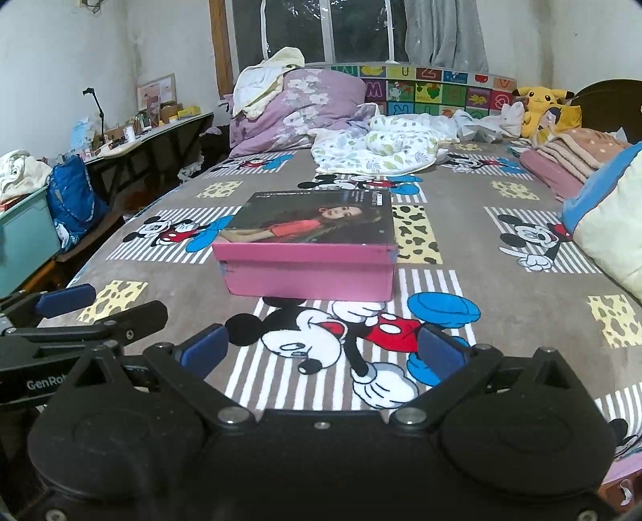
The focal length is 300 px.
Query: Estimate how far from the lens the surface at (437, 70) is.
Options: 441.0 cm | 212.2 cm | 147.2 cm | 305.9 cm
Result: 147.2 cm
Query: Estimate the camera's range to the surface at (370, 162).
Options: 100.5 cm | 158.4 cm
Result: 100.5 cm
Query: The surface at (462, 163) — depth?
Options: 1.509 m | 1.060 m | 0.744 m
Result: 1.060 m
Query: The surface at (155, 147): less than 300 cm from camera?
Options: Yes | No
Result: Yes
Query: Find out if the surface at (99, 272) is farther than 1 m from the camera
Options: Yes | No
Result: No
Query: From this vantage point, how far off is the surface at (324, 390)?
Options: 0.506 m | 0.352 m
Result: 0.352 m
